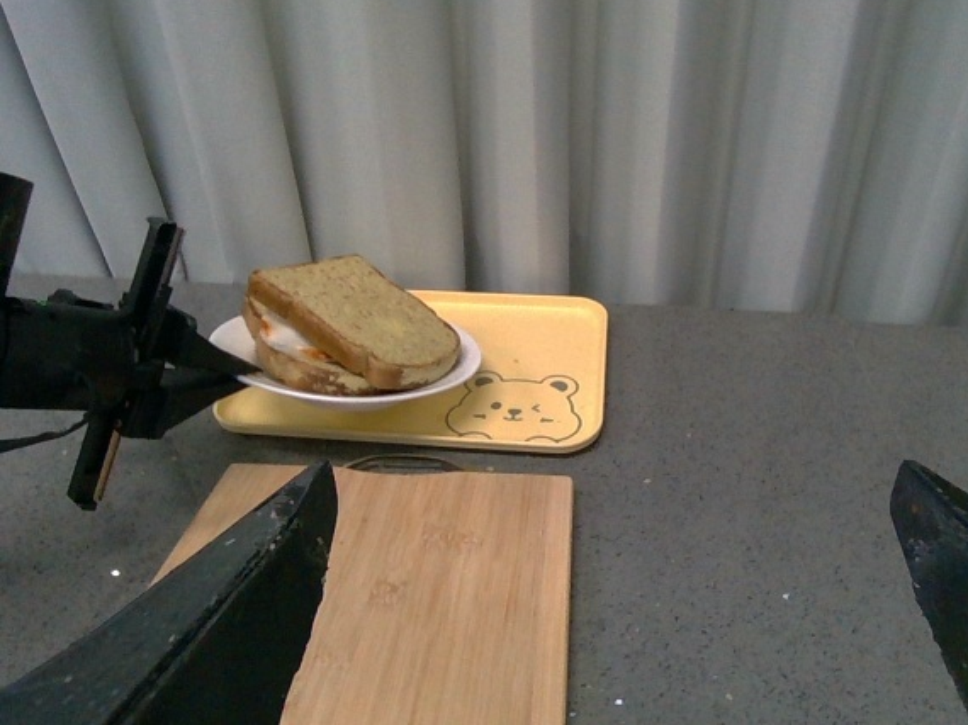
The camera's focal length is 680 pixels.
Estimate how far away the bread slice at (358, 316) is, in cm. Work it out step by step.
Actual size ≈ 13.9 cm
Opposite edges: (292, 267), (439, 376)
Apparent size = √((439 − 292)² + (376 − 267)²) = 183 px
Distance from the camera = focal length × actual size / apparent size = 680 × 13.9 / 183 = 51.7 cm
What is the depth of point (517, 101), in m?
0.611
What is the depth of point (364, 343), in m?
0.461
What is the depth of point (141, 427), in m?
0.398
